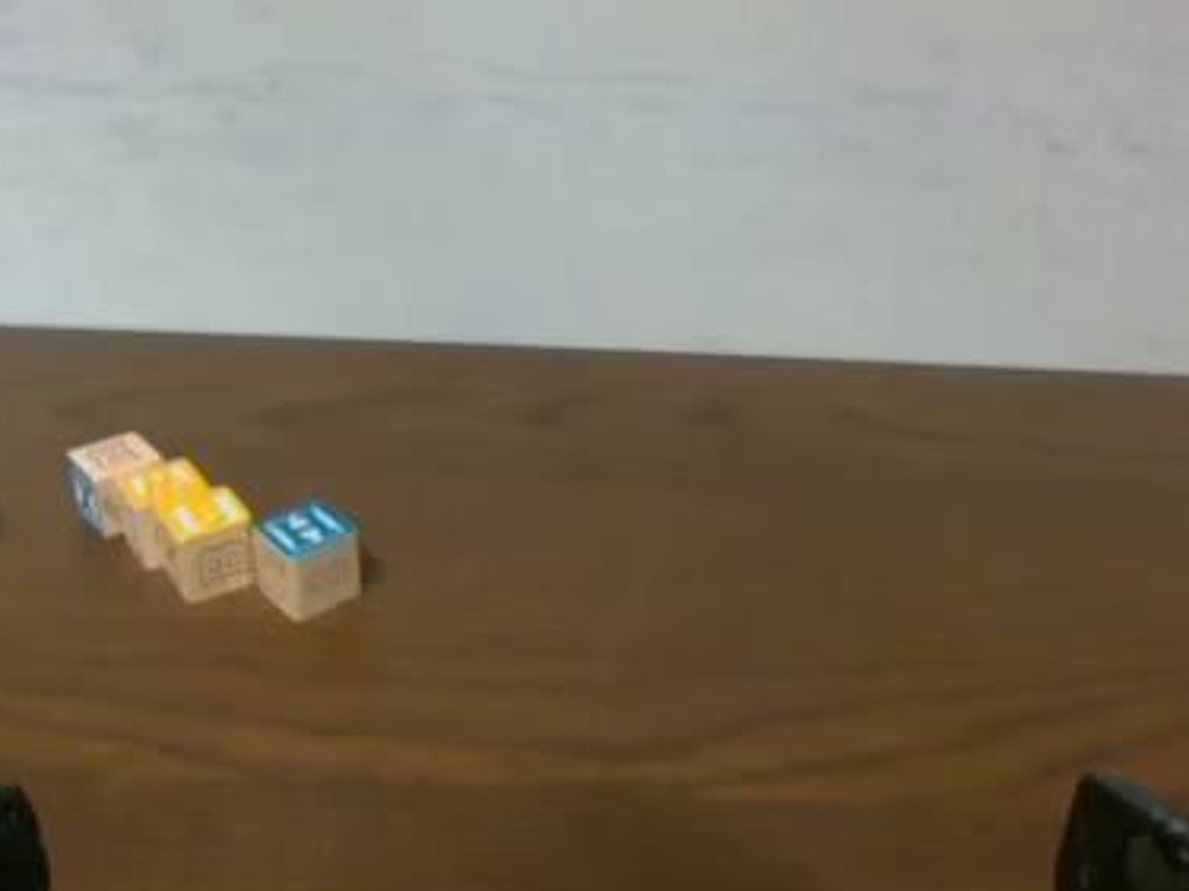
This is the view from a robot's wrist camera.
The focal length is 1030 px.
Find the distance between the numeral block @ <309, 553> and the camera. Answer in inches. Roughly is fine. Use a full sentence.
The distance between the lens and the numeral block @ <309, 553> is 15 inches.

